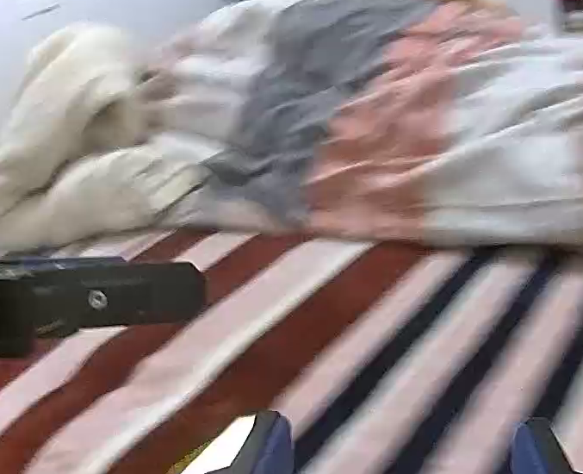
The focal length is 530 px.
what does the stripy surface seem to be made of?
it looks like some kind of soft fabric.
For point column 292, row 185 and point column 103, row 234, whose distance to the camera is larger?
point column 103, row 234
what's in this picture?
a slightly blurry view of a striped cloth in pink, white, dark red and navy, with rumpled bedding behind it and some dark gripper parts at the edges.
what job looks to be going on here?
maybe handling something on a bed
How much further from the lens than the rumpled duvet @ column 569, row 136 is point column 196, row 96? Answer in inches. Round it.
13
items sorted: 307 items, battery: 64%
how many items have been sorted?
307 items have been sorted.
